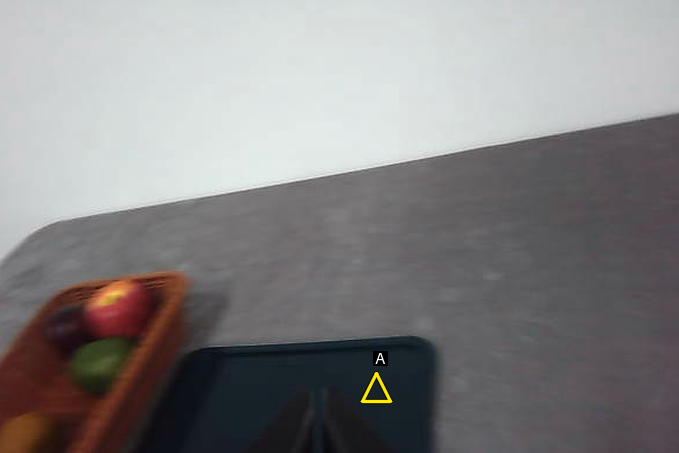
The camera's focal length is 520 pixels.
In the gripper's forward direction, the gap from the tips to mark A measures 0.285 m.
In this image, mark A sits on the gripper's right.
